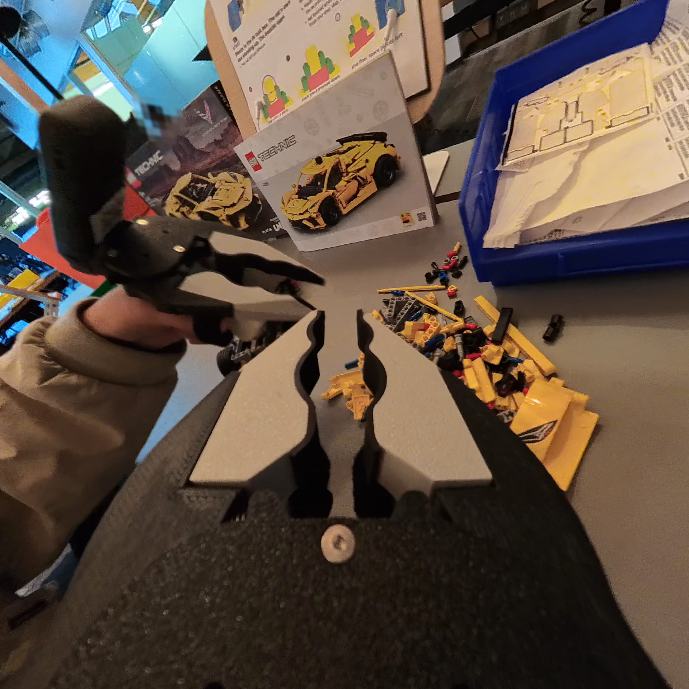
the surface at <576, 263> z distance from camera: 22.7 cm.
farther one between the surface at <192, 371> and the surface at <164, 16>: The surface at <164, 16>.
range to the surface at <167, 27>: 377.0 cm.
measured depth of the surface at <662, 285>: 22.2 cm.
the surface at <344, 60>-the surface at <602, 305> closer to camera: The surface at <602, 305>.
